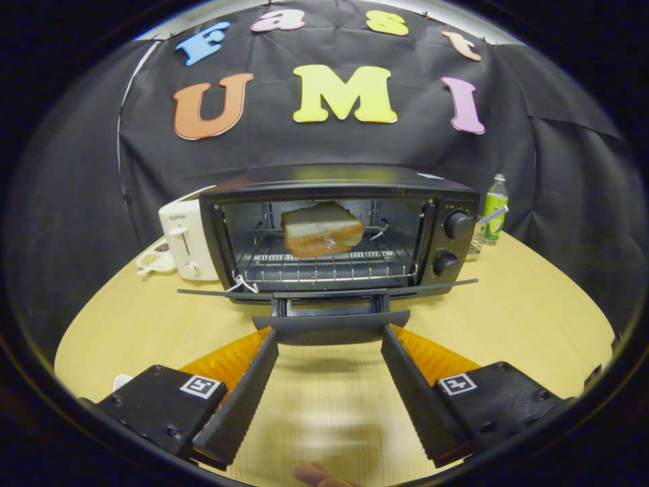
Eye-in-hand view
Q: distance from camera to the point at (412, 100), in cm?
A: 59.1 centimetres
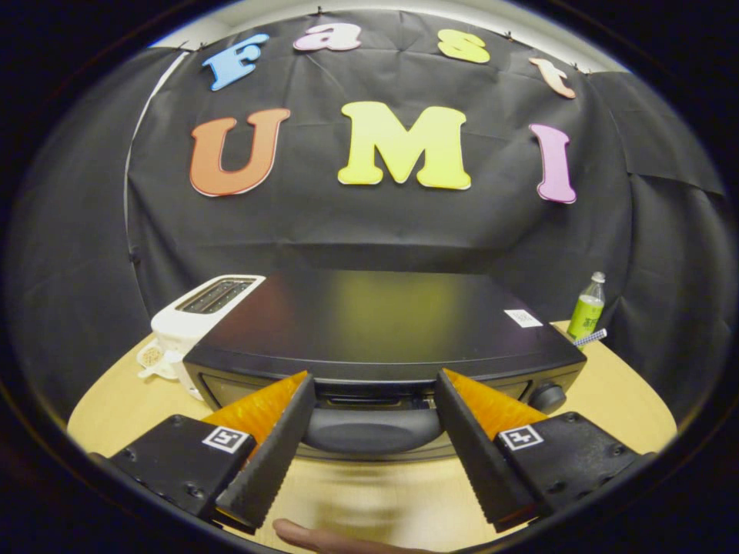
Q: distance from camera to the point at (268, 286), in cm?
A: 28.3 centimetres
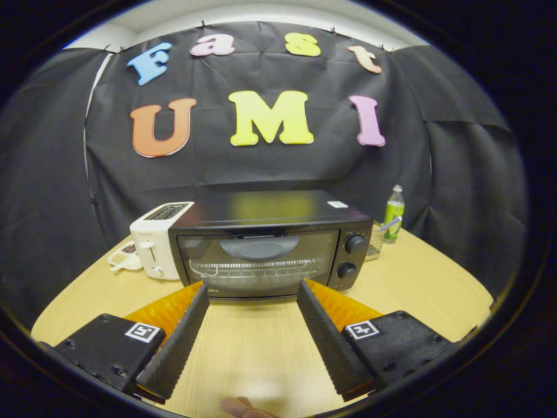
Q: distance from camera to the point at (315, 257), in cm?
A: 28.6 centimetres
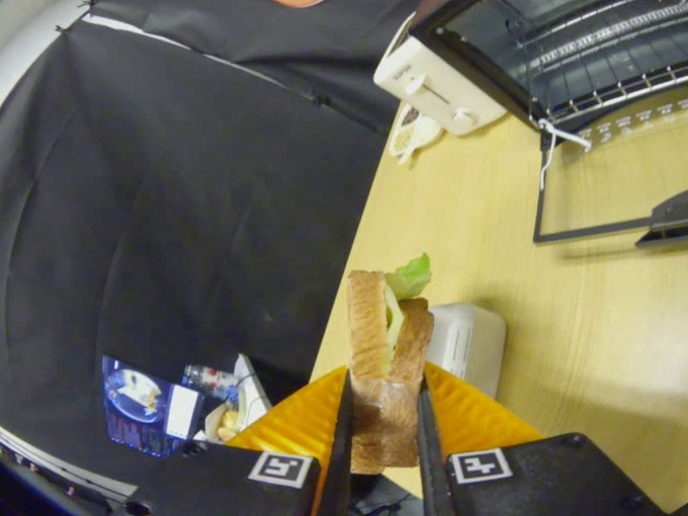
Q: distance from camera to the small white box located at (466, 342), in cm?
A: 21.0 centimetres
